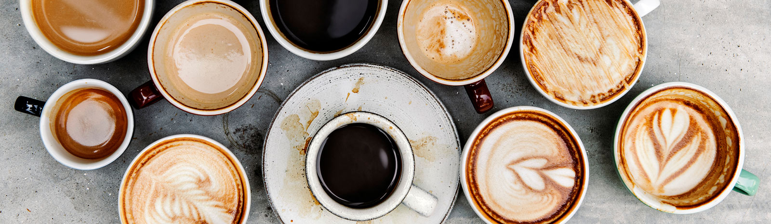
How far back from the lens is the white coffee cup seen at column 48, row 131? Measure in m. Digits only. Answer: 0.32
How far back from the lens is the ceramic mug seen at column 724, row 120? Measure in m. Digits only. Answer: 0.35
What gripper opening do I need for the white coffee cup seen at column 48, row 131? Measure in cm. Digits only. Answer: 6
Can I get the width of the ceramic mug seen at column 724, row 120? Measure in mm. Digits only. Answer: 99
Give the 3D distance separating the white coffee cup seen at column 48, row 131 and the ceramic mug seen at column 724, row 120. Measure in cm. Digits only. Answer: 51
